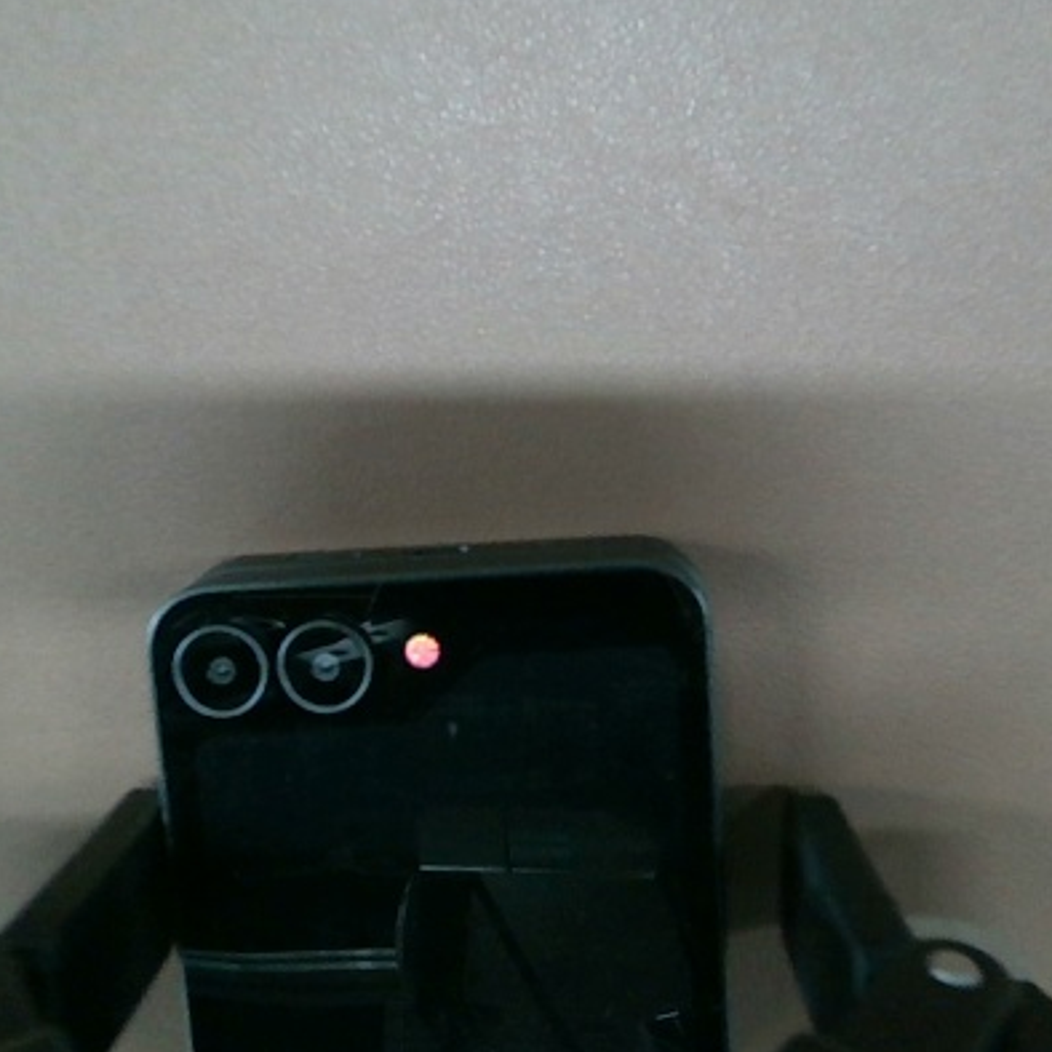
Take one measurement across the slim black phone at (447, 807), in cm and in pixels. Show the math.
Real span ≈ 6.7 cm
Edges: (169, 822), (716, 794)
Span in pixels = √((716 - 169)² + (822 - 794)²) = 548 px
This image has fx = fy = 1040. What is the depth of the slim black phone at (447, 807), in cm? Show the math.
Depth = focal length · real span / span in pixels = 1040 · 6.7 / 548 = 12.7 cm
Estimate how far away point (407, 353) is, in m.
0.14
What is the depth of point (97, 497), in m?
0.14
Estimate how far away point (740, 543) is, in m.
0.14
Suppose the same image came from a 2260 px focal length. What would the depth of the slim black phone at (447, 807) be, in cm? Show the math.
Depth = focal length · real span / span in pixels = 2260 · 6.7 / 548 = 27.6 cm
